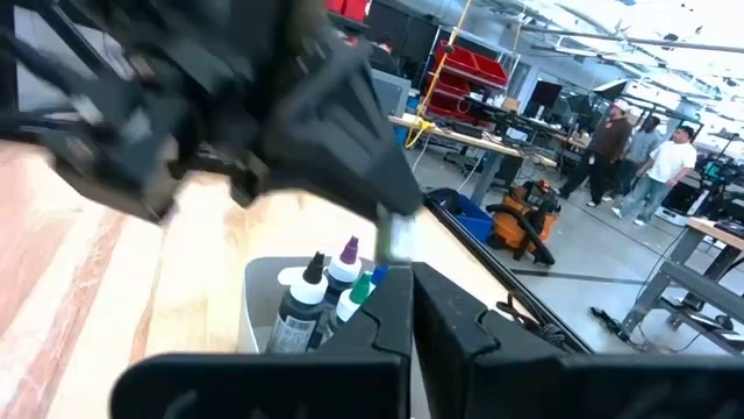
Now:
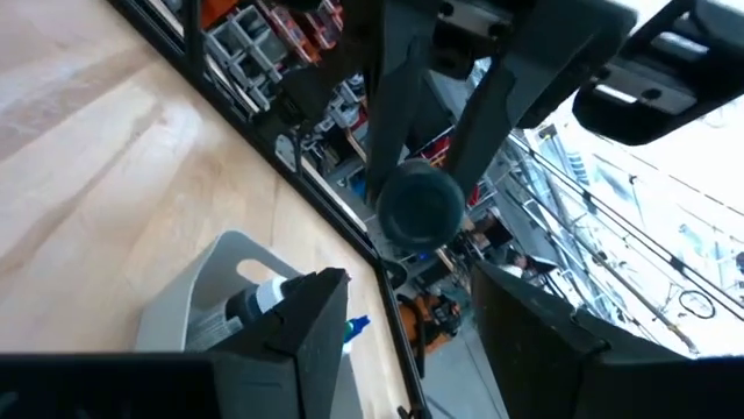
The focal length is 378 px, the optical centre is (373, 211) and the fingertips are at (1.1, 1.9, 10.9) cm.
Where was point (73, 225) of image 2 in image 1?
[157, 319]
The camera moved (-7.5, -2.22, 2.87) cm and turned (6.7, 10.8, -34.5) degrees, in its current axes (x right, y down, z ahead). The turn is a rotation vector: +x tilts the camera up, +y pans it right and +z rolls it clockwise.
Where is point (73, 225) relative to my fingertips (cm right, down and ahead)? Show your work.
In image 1: (157, 319)
Lens distortion: small
Corrected for the turn = (157, 319) rotated by (-6.7, -10.8, 34.5) degrees = (4, 194)
Parallax in x = 4 - 73 = -69 px
Pixels from centre = 4 - 373 = -369 px
Depth = (focal length · move right - pixels from centre · move ahead) / parallax = (378 · (-7.5) - (-369) · 2.87) / (-69) = (-2835 - (-1059.03)) / (-69) = -1775.97 / (-69) = 25.7 cm
Right of the camera ≈ -20.6 cm
Down from the camera ≈ 0.9 cm
From the fingertips = (right, down, depth) - fingertips = (-20.6, 0.9, 25.7) - (1.1, 1.9, 10.9) = (-21.7, -1.0, 14.8) cm
Between the fingers? no
